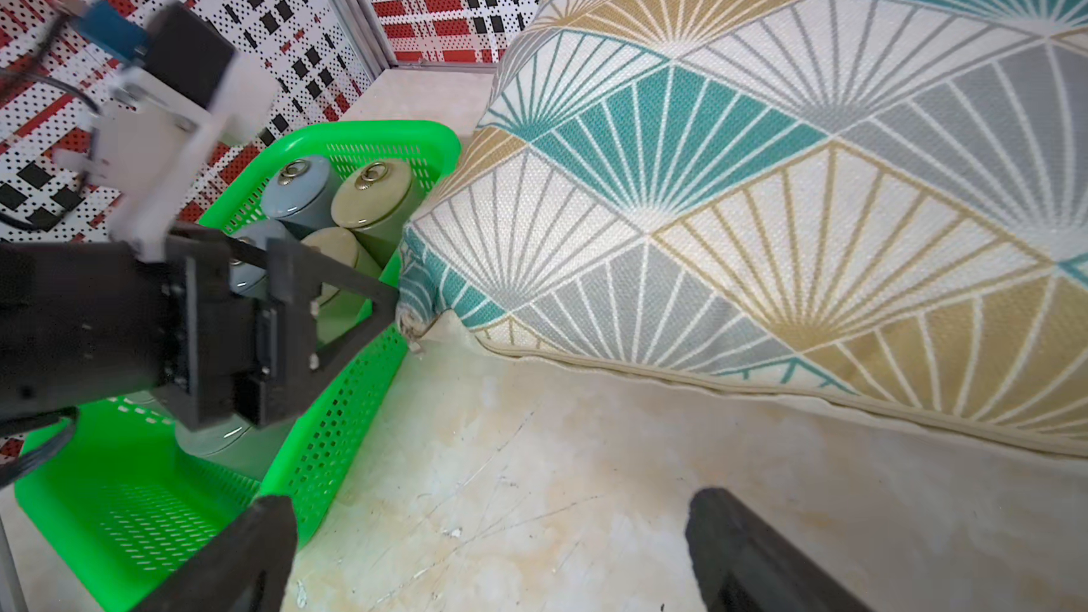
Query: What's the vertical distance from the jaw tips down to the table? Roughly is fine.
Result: About 8 in
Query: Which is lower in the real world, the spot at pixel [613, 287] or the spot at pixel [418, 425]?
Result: The spot at pixel [418, 425]
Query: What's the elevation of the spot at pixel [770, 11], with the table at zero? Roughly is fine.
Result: About 8 in
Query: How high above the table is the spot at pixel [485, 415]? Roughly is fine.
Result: About 0 in
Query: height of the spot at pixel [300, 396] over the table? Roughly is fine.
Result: About 7 in
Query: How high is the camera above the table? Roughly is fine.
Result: About 12 in
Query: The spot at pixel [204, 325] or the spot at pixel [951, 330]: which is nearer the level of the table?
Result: The spot at pixel [951, 330]
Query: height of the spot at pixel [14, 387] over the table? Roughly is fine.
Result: About 9 in
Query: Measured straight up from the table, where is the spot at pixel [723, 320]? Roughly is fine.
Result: About 5 in
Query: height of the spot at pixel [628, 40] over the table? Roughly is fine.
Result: About 8 in
